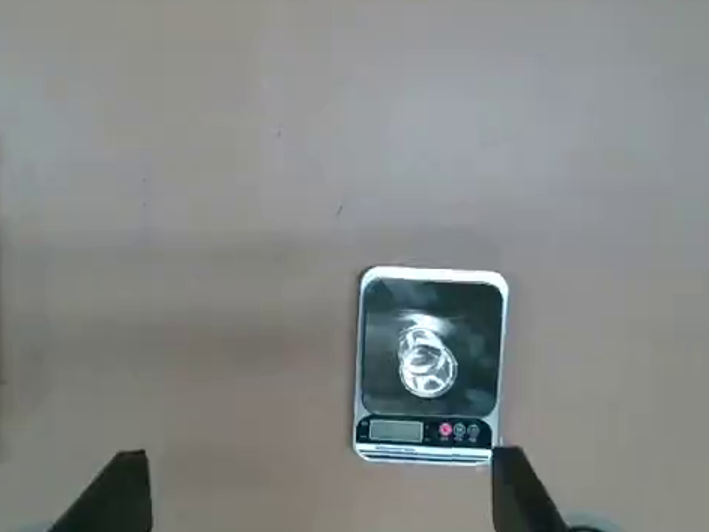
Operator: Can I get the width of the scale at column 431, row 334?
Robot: 14.5 centimetres.
